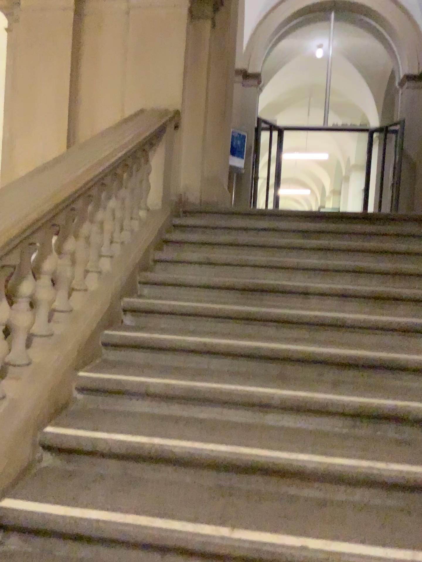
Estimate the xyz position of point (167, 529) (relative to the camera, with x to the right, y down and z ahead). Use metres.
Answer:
(-0.15, 0.83, 1.55)

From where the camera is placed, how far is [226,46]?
14.9 feet

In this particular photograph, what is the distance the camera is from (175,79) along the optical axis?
168 inches

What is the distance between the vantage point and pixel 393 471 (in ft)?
5.89

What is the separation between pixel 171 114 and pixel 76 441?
3021 mm

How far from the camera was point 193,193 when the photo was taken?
4.46 meters

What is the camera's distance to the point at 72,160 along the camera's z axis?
2.64 m

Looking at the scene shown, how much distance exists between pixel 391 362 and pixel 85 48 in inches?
155

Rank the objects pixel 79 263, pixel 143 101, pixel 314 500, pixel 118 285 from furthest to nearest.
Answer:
pixel 143 101 → pixel 118 285 → pixel 79 263 → pixel 314 500

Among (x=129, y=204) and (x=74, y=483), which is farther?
(x=129, y=204)

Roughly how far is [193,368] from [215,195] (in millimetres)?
2492

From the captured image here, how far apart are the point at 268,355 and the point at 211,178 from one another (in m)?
2.47

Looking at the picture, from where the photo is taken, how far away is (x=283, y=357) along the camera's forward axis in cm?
252

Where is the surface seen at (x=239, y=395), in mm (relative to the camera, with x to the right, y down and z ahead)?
(129, 541, 2170)

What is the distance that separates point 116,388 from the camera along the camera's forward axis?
2.24m

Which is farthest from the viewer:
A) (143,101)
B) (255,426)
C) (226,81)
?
(226,81)

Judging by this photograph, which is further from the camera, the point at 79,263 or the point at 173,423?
the point at 79,263

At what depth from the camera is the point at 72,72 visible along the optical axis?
4.44 m

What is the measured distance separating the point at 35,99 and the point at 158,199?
1631 millimetres

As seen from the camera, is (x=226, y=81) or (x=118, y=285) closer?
(x=118, y=285)

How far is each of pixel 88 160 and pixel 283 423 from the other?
1.76 metres

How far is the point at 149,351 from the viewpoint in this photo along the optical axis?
2559 millimetres

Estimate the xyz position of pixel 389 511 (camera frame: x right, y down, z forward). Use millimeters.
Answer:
(662, 868, 1738)
